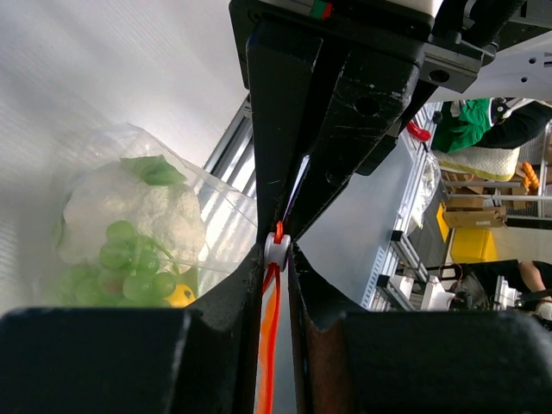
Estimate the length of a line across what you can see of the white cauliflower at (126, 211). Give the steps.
Actual size ≈ 12.0 cm
Edge pixels: (63, 213), (199, 210)
Size in the image = sqrt((199 - 63)^2 + (213 - 210)^2) = 136 px
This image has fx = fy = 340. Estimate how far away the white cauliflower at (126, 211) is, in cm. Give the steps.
Depth = focal length * actual size / size in the image = 340 * 12.0 / 136 = 30.0 cm
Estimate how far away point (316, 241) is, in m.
0.599
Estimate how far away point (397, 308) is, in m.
0.872
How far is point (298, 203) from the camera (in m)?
0.150
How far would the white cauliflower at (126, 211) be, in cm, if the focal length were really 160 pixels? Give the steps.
Depth = focal length * actual size / size in the image = 160 * 12.0 / 136 = 14.1 cm
